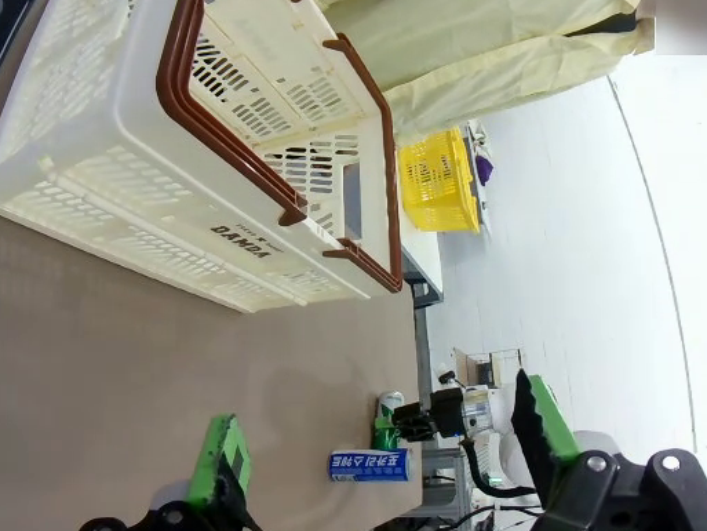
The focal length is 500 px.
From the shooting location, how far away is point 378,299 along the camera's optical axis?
3.661ft

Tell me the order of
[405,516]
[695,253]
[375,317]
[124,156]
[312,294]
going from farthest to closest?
[695,253], [405,516], [375,317], [312,294], [124,156]

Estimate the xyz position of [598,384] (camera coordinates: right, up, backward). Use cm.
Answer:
(213.1, -101.3, -389.8)

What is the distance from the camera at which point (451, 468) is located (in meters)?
2.693

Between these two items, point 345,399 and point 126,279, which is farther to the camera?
point 345,399

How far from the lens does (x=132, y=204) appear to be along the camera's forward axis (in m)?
0.323

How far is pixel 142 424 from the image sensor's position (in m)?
0.424

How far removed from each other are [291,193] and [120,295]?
0.214 meters

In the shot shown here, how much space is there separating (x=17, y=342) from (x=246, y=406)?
320 mm

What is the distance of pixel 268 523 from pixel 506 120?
501.3cm

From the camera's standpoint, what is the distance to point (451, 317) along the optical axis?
15.469 feet

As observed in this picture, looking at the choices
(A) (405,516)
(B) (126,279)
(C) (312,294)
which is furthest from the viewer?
(A) (405,516)

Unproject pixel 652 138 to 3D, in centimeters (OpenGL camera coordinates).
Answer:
(286.7, 123.9, -410.8)

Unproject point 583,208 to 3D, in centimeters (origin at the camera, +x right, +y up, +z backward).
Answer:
(215.4, 54.1, -433.3)

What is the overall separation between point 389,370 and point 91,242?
0.828 meters

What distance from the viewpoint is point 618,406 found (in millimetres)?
3772

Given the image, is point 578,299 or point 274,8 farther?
point 578,299

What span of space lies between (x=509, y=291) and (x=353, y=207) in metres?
4.162

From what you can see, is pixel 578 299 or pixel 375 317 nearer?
pixel 375 317

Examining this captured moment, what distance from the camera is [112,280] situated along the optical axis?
42.1 cm

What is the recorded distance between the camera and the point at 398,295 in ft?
4.132

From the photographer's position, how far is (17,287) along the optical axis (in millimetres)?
324

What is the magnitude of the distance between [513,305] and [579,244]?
84.0 cm
